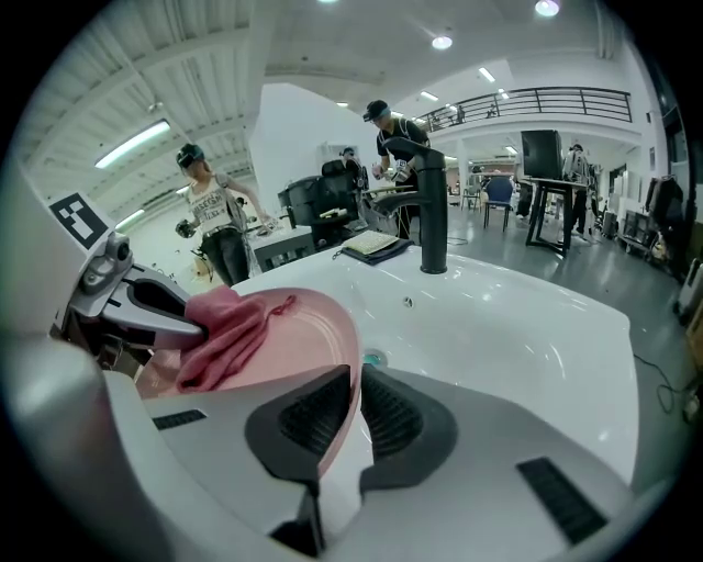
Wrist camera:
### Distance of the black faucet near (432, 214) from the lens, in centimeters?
21.4 centimeters.

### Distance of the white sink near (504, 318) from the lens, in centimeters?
14.8 centimeters.

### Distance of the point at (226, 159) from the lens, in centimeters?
275.3 centimeters.

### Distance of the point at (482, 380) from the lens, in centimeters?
11.0 centimeters.

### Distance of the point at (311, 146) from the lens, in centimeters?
247.9 centimeters.

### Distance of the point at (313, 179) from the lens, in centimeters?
199.2 centimeters.

